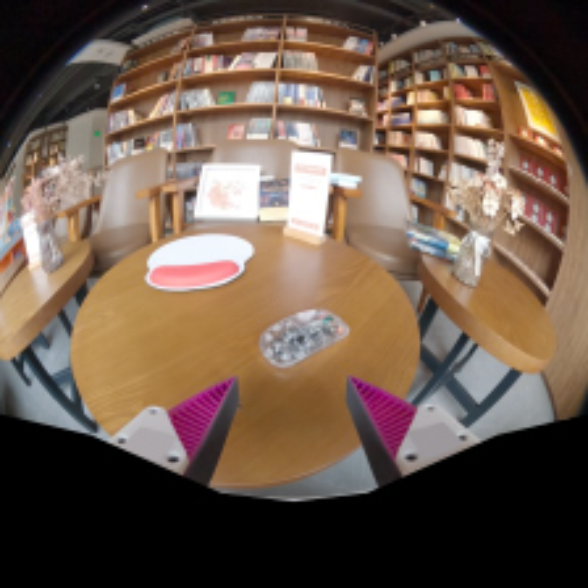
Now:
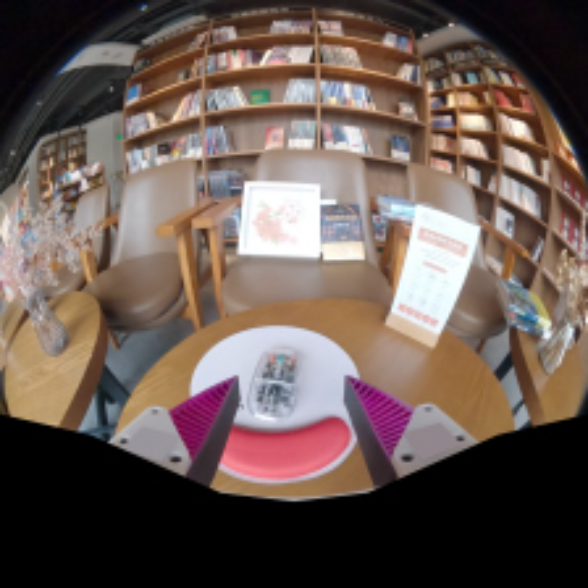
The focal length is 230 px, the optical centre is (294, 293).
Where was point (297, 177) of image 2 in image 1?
[244, 160]
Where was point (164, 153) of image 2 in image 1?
[139, 147]
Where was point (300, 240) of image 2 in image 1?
[242, 206]
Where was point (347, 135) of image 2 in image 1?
[298, 130]
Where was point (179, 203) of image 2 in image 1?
[151, 182]
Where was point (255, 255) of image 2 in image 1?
[207, 218]
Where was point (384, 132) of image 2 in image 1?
[335, 127]
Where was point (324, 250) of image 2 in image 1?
[260, 213]
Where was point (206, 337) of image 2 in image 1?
[163, 242]
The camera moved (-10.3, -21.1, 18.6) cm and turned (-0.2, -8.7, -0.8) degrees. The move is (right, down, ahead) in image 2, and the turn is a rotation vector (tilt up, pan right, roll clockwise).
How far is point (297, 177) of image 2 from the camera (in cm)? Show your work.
Match in image 1: (244, 160)
Lens distortion: too large to triangulate
Depth ≈ 85.2 cm
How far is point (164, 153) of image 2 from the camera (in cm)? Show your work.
Match in image 1: (139, 147)
Lens distortion: too large to triangulate
Depth ≈ 150.7 cm
